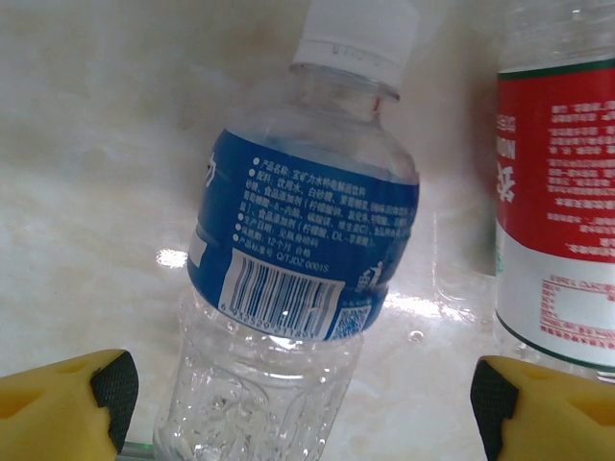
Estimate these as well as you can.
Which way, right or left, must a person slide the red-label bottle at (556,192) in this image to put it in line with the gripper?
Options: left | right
left
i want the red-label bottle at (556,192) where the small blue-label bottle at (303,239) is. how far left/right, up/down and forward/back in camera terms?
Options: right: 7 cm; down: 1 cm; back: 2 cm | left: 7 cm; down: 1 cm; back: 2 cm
left: 7 cm; down: 1 cm; back: 2 cm
